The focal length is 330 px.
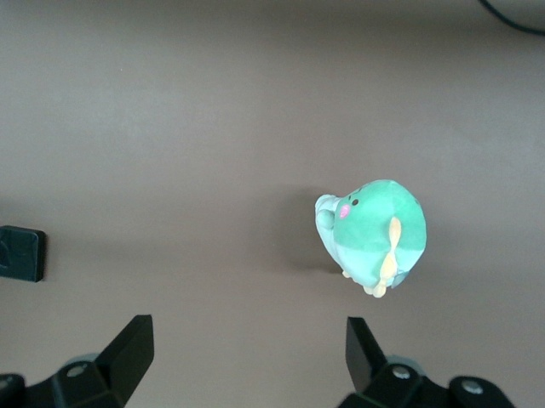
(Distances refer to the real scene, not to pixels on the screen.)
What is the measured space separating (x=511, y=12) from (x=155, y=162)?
1.893ft

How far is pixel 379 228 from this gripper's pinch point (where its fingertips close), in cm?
22.2

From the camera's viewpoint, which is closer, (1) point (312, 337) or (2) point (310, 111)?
(2) point (310, 111)

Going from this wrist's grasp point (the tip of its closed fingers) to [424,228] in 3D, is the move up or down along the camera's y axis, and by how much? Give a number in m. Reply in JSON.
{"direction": "up", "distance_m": 0.034}

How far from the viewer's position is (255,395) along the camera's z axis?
1.863ft

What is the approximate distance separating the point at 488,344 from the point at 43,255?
2.480 ft

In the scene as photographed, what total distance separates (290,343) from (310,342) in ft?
0.108

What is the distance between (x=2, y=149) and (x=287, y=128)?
1.489 ft

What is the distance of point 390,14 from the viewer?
1.582ft

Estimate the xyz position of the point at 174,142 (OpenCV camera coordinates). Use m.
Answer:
(-0.155, -0.098, 0.512)

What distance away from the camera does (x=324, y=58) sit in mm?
492

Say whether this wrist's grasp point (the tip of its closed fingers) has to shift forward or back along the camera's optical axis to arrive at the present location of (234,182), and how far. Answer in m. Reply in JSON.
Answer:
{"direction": "forward", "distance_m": 0.355}

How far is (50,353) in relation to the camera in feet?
1.853

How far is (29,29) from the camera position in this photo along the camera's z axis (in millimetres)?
494

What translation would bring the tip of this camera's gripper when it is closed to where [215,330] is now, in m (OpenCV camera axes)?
(-0.088, 0.151, 0.389)

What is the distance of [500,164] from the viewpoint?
1.667 feet

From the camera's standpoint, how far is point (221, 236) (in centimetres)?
53.1

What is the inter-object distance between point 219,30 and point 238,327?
473mm

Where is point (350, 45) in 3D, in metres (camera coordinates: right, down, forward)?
(0.113, -0.239, 0.489)

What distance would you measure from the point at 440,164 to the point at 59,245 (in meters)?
0.628

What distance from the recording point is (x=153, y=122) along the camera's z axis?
509 mm

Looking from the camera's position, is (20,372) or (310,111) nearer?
(310,111)

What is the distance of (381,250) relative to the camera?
34.6 centimetres

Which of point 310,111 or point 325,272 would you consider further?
point 325,272

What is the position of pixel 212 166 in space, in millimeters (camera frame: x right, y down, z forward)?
(-97, -61, 516)
